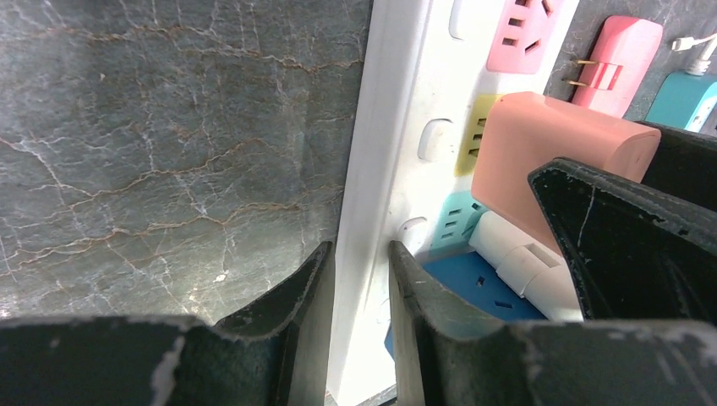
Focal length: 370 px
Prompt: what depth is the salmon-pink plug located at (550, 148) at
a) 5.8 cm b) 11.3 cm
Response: b

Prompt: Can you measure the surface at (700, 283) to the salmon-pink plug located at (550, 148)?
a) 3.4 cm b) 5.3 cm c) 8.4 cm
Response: b

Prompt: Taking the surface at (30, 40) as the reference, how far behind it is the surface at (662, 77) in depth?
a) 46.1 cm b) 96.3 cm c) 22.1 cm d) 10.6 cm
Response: c

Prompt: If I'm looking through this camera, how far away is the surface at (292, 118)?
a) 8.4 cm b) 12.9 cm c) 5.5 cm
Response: b

